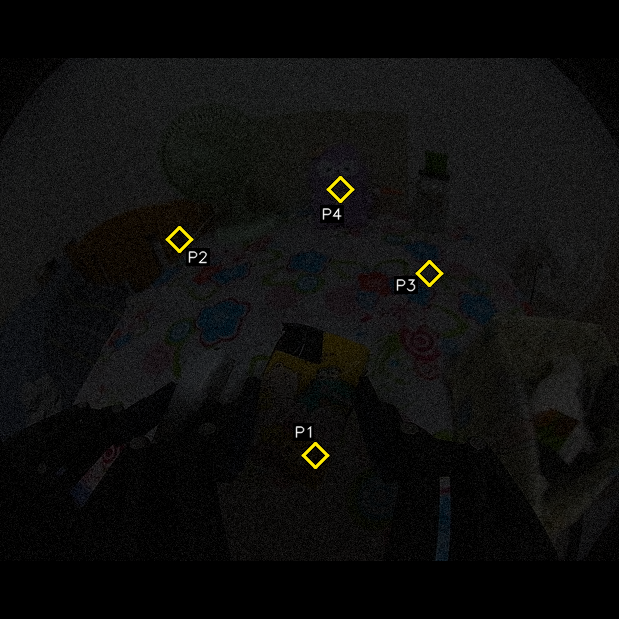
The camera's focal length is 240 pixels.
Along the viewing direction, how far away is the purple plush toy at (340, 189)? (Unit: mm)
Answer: 452
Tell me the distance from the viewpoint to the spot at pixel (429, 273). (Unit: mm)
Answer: 348
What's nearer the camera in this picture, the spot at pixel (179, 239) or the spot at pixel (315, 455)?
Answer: spot at pixel (315, 455)
